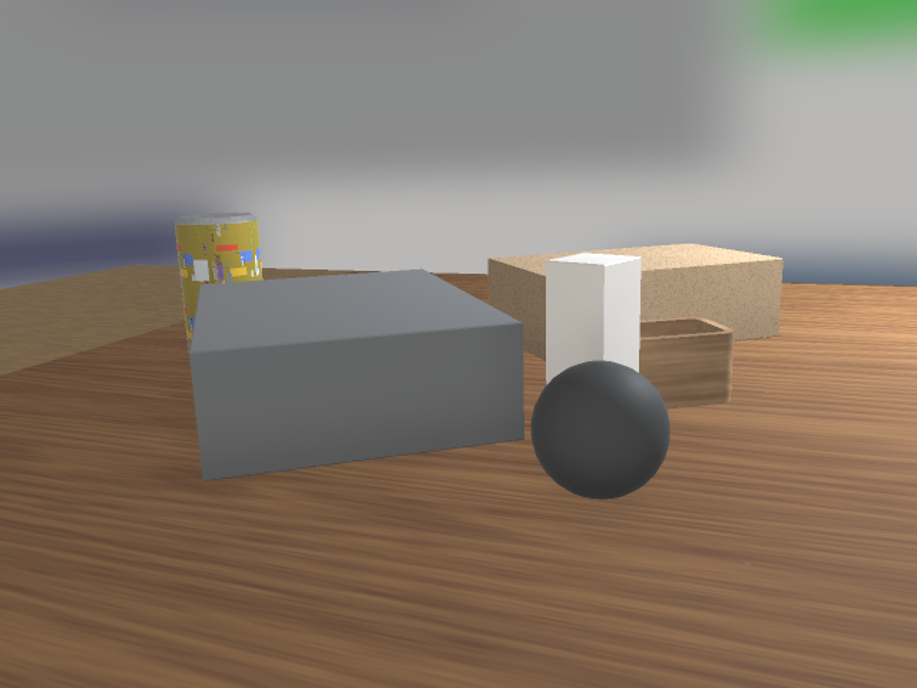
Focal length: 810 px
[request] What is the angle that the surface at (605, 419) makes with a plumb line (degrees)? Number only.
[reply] 27
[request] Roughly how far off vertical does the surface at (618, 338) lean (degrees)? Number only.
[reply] 0
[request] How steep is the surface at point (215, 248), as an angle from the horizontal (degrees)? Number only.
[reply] 90
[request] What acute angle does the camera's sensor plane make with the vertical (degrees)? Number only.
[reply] 13
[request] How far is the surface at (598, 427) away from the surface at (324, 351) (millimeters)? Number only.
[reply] 157
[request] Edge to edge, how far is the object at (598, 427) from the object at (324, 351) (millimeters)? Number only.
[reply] 52
